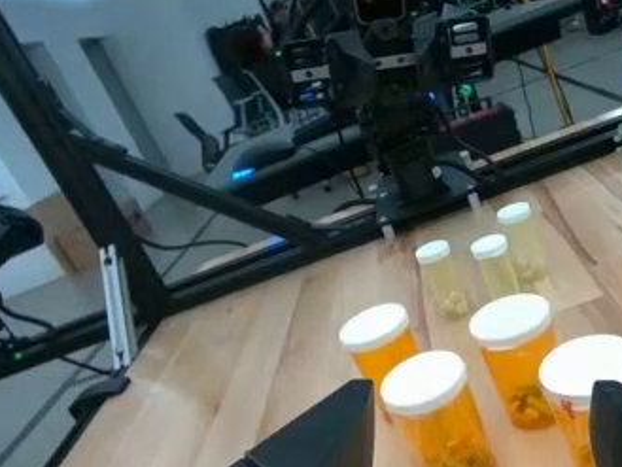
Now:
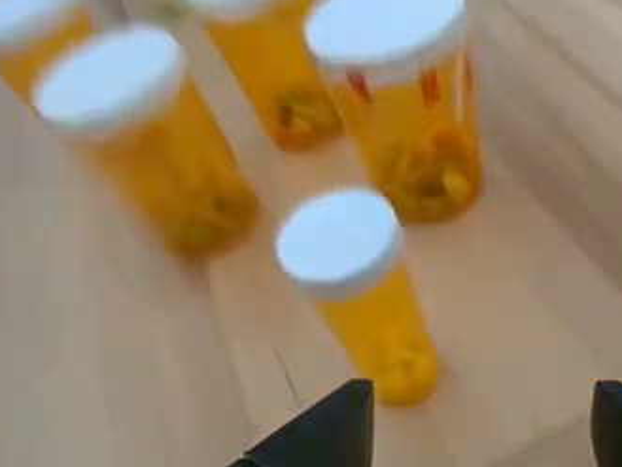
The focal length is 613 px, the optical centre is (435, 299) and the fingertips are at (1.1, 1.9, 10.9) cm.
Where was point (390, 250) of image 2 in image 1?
out of view
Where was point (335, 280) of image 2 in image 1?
out of view
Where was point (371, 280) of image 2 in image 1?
out of view
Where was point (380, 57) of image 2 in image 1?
[581, 395]
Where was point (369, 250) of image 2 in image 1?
out of view
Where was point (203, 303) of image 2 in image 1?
out of view
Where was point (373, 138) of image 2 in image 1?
[574, 438]
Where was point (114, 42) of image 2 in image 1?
[424, 354]
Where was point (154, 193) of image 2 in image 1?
[431, 451]
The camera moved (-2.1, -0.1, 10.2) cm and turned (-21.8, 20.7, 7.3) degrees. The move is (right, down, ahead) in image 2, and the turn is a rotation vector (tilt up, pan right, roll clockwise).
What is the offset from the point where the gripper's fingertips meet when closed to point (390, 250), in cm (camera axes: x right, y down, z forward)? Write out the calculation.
In image 1: out of view, so can't triangulate
Depth: about 13.0 cm
Right of the camera = (x - centre x) * depth / focal length = (390 - 435) * 13.0 / 613 = -1.0 cm
Down from the camera = (y - centre y) * depth / focal length = (250 - 299) * 13.0 / 613 = -1.0 cm
Offset = (right, down, depth) - fingertips = (-1.0, -1.0, 13.0) - (1.1, 1.9, 10.9) = (-2.1, -2.9, 2.1) cm
Would the fingertips close on that exact spot? no
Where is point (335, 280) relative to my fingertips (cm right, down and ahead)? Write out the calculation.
In image 1: out of view, so can't triangulate
Depth: about 12.7 cm
Right of the camera = (x - centre x) * depth / focal length = (335 - 435) * 12.7 / 613 = -2.1 cm
Down from the camera = (y - centre y) * depth / focal length = (280 - 299) * 12.7 / 613 = -0.4 cm
Offset = (right, down, depth) - fingertips = (-2.1, -0.4, 12.7) - (1.1, 1.9, 10.9) = (-3.2, -2.3, 1.8) cm
Would the fingertips close on that exact spot? no
